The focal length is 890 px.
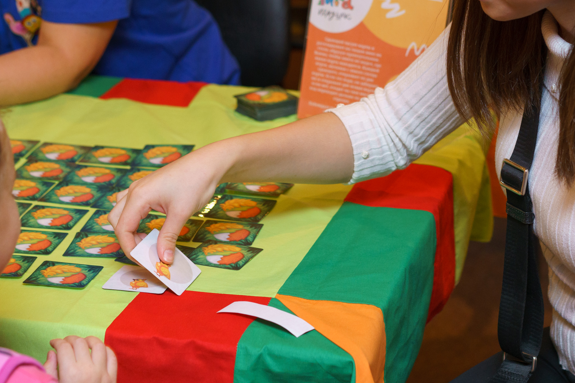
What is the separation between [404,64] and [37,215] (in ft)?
1.91

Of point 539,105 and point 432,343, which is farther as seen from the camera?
point 432,343

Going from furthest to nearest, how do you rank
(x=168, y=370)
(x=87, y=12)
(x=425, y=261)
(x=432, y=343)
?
(x=432, y=343) → (x=87, y=12) → (x=425, y=261) → (x=168, y=370)

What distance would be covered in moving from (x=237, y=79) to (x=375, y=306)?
1.02 m

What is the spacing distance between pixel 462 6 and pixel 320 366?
18.4 inches

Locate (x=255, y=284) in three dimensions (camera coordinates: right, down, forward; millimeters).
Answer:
(-36, 105, 1016)

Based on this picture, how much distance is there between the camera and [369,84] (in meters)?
1.38

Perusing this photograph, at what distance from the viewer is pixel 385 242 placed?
1100 millimetres

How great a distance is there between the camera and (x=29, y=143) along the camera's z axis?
1.37 meters

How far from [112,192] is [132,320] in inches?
12.6

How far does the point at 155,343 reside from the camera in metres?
0.92

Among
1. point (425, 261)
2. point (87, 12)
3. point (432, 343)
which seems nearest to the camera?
point (425, 261)

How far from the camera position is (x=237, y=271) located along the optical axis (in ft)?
3.44

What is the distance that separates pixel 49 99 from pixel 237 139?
54 centimetres

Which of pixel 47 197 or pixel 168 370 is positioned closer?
pixel 168 370

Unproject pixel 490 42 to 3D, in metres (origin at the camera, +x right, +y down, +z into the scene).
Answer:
(0.24, -0.18, 1.06)

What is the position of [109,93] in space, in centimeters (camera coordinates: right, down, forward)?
(-32, -17, 158)

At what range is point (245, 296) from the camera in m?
0.99

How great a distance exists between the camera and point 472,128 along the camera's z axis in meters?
1.30

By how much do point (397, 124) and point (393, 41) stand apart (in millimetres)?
208

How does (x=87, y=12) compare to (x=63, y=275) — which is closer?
(x=63, y=275)

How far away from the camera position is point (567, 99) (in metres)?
0.93

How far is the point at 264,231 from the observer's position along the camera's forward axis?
3.73 ft
